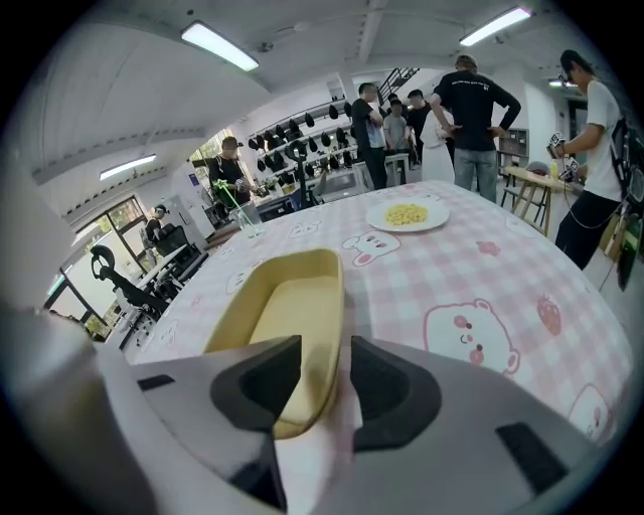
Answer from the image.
The spot at pixel (198, 334) vs the spot at pixel (344, 169): is the first one nearer the camera? Answer yes or no.
Answer:
yes
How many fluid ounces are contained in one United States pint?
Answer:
16 fluid ounces
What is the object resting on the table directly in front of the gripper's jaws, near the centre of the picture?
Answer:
An empty yellow tray
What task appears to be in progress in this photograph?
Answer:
A gripper appears to be reaching for an object on a table.
The spot at pixel (279, 221) further away than the spot at pixel (278, 161)? Answer yes or no.
Answer:
no
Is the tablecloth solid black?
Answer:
No, it is not.
i need the depth for the shallow yellow container at pixel (283, 321)
[cm] Round it.
Answer:
18
